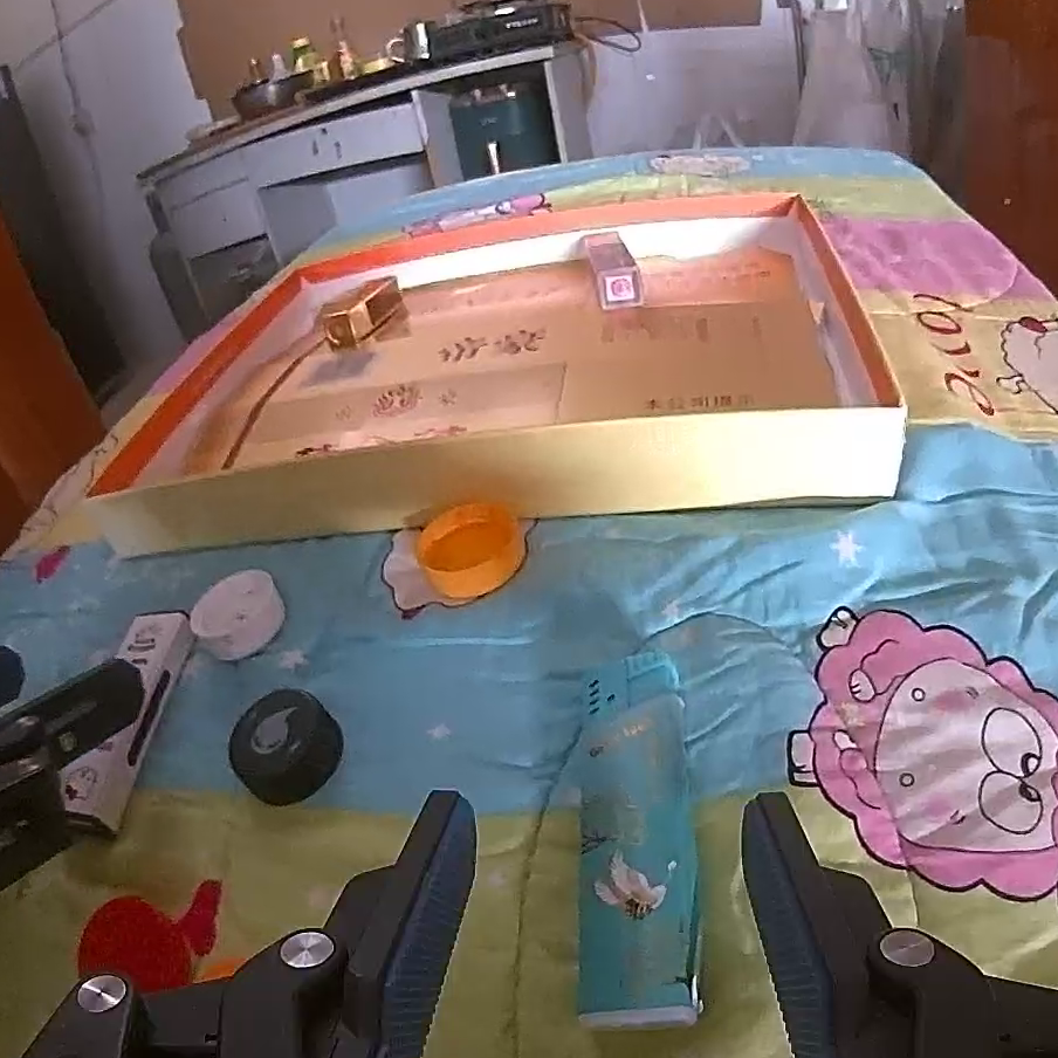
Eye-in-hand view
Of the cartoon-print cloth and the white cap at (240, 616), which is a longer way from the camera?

The white cap is the farther one.

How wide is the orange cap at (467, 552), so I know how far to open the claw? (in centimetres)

roughly 3.1 centimetres

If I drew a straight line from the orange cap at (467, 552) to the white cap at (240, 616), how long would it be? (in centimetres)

Just about 7.4 centimetres.

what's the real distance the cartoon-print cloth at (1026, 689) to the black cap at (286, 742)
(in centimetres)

Close to 18.2 centimetres.

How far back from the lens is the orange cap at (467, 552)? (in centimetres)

It's about 20.5 centimetres away.

